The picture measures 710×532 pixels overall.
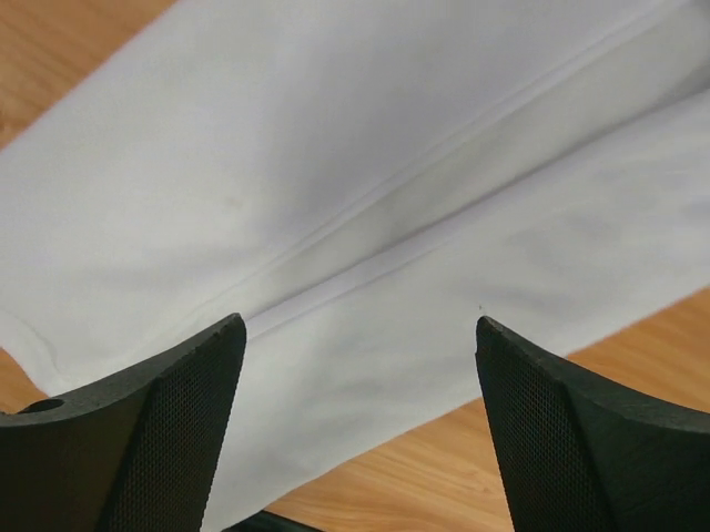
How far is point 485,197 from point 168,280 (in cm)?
16.0

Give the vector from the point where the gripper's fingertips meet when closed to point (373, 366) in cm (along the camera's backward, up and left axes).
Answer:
(-8.8, -3.3, -0.7)

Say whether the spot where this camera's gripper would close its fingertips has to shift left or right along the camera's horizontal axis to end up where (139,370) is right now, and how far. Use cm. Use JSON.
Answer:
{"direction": "left", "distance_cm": 4.8}

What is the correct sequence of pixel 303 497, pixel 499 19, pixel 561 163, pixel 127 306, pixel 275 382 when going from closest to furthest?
1. pixel 499 19
2. pixel 561 163
3. pixel 127 306
4. pixel 275 382
5. pixel 303 497

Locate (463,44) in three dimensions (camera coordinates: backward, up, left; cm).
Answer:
(-17.8, 9.3, -4.2)

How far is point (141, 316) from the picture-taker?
0.728 ft

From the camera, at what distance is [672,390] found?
25.0cm

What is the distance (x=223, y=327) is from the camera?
0.426 feet

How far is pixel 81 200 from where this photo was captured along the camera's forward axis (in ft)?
0.65

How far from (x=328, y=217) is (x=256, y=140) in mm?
47

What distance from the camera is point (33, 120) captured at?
0.18 meters

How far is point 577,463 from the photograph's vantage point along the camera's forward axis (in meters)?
0.08

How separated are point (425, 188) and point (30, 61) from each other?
174 mm

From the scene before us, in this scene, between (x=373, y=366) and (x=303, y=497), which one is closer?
(x=373, y=366)

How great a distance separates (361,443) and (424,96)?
195 mm

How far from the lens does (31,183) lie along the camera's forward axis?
0.20m

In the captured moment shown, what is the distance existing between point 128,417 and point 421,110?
0.16m

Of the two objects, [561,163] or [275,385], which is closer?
[561,163]

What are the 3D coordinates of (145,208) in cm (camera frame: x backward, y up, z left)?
(-20.1, 2.8, 10.1)

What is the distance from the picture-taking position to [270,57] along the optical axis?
0.583ft

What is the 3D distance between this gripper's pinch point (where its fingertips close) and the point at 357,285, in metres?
0.07

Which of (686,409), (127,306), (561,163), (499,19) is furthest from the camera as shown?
(127,306)

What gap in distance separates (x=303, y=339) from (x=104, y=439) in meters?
0.16

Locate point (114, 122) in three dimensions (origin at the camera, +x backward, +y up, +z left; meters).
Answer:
(-0.186, 0.064, 0.107)

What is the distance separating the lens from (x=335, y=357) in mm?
234

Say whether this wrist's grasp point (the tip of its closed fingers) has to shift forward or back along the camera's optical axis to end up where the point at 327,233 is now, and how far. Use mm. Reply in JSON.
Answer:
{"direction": "forward", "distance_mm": 59}

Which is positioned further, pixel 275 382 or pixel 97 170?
pixel 275 382
